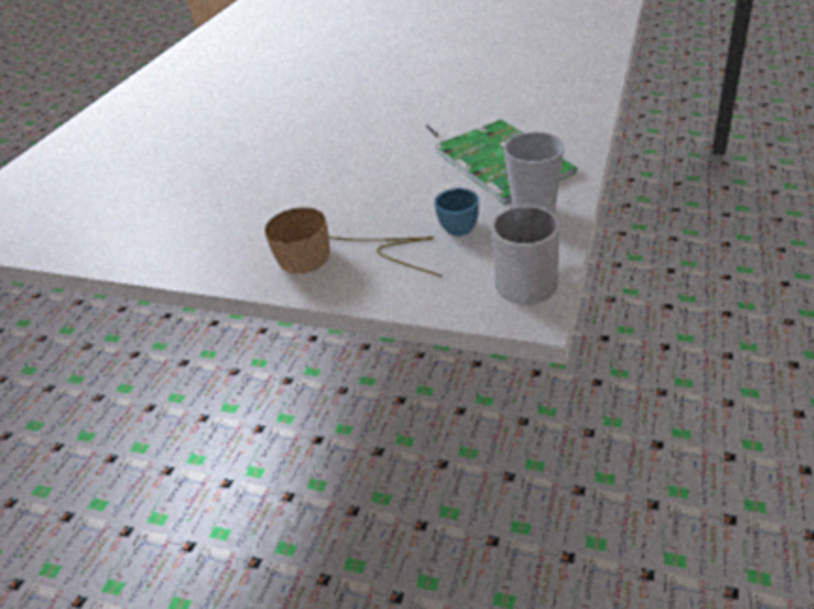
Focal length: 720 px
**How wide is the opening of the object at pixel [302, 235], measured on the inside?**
approx. 8.0 cm

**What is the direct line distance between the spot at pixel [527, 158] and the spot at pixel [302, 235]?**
approx. 33.2 cm

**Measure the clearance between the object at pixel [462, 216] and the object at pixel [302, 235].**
approx. 14.6 cm

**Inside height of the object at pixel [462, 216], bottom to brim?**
approx. 4.4 cm

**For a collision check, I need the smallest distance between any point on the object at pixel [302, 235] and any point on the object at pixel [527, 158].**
approx. 25.0 cm

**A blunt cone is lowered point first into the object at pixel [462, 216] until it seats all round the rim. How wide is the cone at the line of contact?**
approx. 5.4 cm

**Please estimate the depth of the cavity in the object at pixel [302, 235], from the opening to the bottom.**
approx. 4.8 cm

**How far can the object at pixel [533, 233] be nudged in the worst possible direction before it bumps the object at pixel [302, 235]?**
approx. 22.8 cm

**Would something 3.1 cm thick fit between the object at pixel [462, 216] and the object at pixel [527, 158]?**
yes

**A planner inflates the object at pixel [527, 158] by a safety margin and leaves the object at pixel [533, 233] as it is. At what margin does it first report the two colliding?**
approx. 4.2 cm

